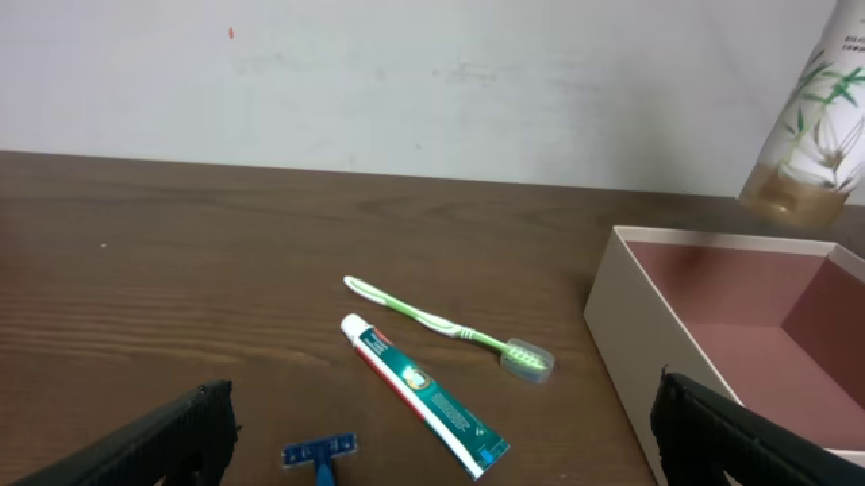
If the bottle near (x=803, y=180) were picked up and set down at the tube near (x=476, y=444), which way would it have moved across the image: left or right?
left
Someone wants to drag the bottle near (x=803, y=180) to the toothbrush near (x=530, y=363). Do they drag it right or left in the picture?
left
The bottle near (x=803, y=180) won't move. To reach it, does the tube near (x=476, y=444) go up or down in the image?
up
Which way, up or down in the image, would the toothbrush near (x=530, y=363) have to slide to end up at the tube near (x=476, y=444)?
down
